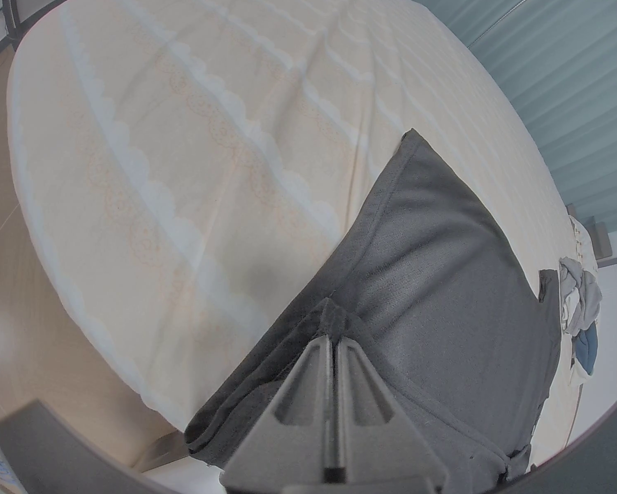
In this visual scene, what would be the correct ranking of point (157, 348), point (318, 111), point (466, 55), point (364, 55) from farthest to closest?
point (466, 55), point (364, 55), point (318, 111), point (157, 348)

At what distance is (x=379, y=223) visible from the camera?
0.15m

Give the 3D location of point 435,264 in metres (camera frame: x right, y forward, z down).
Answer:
(0.106, 0.162, 0.016)

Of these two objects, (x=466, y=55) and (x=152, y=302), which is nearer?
(x=152, y=302)

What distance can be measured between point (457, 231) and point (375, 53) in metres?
0.26

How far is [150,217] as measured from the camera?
0.343 feet

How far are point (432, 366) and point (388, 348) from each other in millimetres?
51

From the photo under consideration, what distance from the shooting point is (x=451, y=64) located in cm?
35.6

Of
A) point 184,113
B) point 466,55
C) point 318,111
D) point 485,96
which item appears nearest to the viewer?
point 184,113

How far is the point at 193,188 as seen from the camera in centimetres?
11.6

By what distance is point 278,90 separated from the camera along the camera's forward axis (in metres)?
0.15

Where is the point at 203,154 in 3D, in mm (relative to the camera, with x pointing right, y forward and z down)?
(-66, 120, -56)

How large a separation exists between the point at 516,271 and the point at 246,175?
1.178ft

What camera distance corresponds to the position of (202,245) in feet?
0.37

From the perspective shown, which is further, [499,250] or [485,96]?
[485,96]

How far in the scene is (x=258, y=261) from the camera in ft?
0.40

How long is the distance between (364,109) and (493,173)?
0.28 metres

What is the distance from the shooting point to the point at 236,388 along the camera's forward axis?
3.86 inches

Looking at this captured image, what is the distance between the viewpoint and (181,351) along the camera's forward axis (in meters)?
0.10

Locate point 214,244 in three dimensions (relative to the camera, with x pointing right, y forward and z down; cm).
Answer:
(-5.2, 11.4, -0.1)

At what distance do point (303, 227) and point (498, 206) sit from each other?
1.046 ft

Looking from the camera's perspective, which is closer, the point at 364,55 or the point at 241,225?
the point at 241,225

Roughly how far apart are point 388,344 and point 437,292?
65 mm
